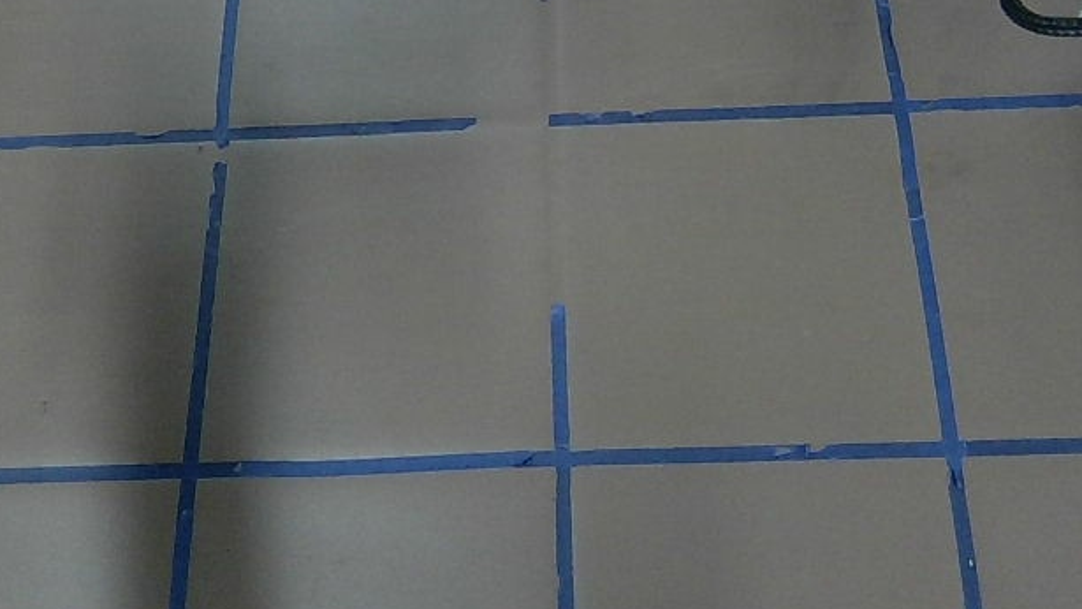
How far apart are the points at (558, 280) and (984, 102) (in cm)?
32.8
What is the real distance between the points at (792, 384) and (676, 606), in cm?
15.7
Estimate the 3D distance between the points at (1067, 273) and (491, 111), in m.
0.41
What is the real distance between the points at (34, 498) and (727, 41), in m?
0.57
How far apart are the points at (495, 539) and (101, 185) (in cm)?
37.8
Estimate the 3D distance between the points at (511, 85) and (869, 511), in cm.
37.7
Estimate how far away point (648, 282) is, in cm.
83.0
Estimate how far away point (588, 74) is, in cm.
90.0
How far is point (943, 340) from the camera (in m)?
0.80
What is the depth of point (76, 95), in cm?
91.2
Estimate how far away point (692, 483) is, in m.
0.77
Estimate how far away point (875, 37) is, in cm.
89.8
